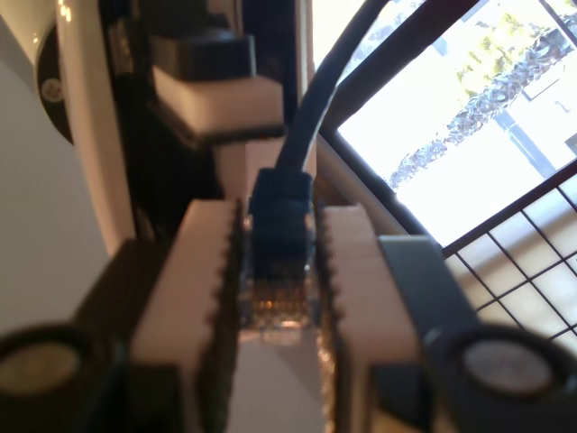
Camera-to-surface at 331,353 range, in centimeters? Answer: 7.7
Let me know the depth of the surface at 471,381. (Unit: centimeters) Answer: 7.1
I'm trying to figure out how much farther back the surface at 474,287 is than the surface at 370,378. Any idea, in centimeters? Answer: 226.8
